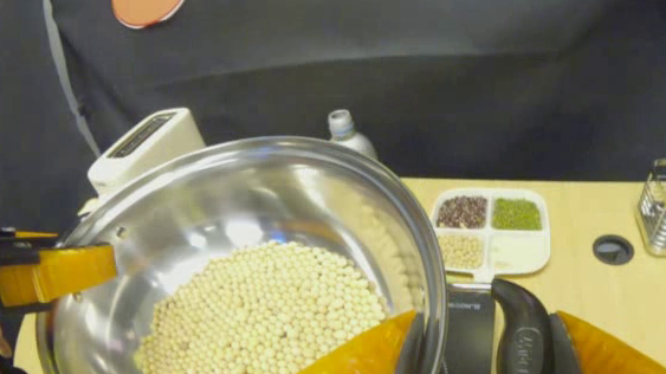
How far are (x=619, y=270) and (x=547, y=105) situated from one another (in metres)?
0.342

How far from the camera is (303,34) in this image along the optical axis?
2.113 ft

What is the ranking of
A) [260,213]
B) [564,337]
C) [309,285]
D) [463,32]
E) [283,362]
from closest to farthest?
[564,337] → [283,362] → [309,285] → [260,213] → [463,32]

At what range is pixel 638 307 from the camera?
29.2 centimetres

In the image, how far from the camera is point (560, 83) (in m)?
0.509

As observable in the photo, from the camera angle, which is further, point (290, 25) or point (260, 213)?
point (290, 25)

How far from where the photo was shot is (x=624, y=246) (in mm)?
360

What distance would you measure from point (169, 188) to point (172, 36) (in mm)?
618

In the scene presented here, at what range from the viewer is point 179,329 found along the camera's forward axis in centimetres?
23.0

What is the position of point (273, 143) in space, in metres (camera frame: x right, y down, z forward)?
(-0.041, -0.032, 0.256)

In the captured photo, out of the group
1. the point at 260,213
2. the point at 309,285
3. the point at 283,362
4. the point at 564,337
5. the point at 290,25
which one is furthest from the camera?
the point at 290,25

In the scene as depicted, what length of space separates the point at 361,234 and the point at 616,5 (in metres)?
0.536

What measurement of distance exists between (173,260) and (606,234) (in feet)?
1.574

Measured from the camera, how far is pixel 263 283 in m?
0.243

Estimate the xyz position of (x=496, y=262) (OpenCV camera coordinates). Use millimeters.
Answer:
(184, 102, 406)

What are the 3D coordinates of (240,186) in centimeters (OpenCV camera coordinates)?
(-6.8, 0.0, 27.2)

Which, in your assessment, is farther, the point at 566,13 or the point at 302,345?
the point at 566,13

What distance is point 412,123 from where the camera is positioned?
66.9 centimetres

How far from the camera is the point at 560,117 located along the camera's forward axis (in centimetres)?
54.5

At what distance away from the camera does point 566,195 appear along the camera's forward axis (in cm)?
46.6

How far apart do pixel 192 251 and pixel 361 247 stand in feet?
0.456

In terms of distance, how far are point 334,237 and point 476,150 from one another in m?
0.497

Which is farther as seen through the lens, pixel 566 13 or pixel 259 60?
pixel 259 60
